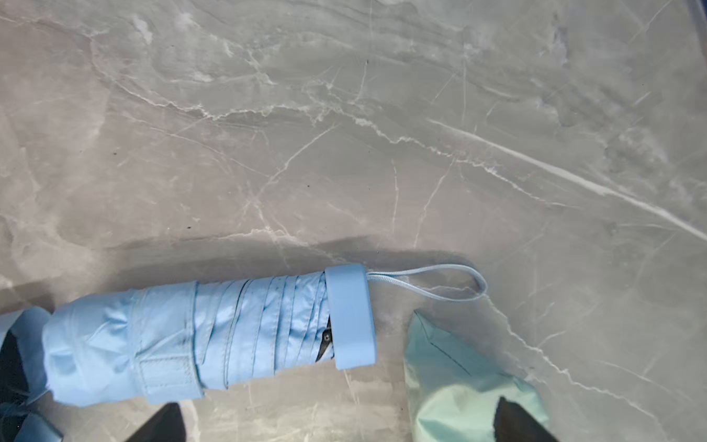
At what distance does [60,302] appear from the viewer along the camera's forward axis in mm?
225

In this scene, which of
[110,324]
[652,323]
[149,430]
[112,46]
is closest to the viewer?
[149,430]

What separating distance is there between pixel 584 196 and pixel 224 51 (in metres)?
0.262

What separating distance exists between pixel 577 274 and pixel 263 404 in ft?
0.693

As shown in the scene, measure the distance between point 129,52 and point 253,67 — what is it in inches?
3.61

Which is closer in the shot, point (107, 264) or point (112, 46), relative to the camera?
point (107, 264)

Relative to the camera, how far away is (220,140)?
0.240 meters

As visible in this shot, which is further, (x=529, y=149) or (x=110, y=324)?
(x=529, y=149)

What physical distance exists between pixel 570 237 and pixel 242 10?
0.882ft

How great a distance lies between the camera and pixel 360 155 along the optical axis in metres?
0.238

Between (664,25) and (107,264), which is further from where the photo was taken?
(664,25)

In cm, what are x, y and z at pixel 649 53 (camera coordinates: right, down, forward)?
(20.3, -10.7, 24.9)

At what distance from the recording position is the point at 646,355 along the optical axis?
220mm

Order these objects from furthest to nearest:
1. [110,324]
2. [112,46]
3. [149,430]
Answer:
1. [112,46]
2. [110,324]
3. [149,430]

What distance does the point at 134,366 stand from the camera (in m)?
0.180

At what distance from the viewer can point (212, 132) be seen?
0.791 feet

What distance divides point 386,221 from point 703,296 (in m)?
0.201

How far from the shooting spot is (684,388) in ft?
0.715

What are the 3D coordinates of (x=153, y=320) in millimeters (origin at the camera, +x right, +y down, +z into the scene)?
(-107, 50, 183)

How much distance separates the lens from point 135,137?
0.241 metres

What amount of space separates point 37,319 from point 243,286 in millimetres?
138

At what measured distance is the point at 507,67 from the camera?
0.247 meters

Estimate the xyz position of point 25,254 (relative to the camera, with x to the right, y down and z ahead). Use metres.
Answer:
(-0.221, 0.021, 0.229)
